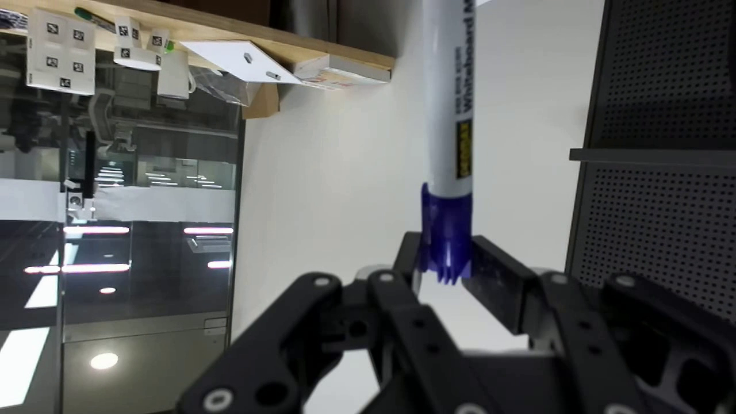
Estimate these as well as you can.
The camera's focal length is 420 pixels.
Input: What's the camera's distance to the marker @ (450, 110)?
A: 7 cm
B: 13 cm
Output: B
Input: The marker @ (450, 110) from point (123, 308), distance?
A: 1307 cm
B: 292 cm
C: 138 cm
D: 618 cm
Output: B
Input: Work out whether point (126, 153) or point (493, 76) is the more distant one.
A: point (493, 76)
B: point (126, 153)
Output: B
Input: From where this photo was taken, how far away is point (158, 336)?
A: 32 cm
B: 264 cm
C: 65 cm
D: 131 cm
Output: B
Input: What is the distance between the camera and point (180, 186)?
A: 262 cm
B: 146 cm
Output: A
